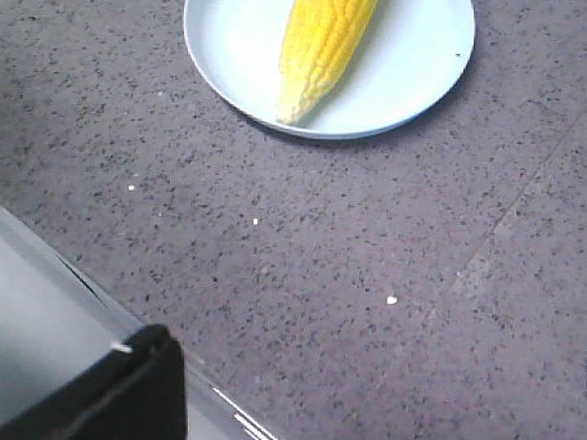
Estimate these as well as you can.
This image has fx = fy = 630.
Relative to the end effector, the plate @ (416, 41) falls on the right.
The gripper's remaining advance to be level with the plate @ (416, 41) is 33.3 cm.
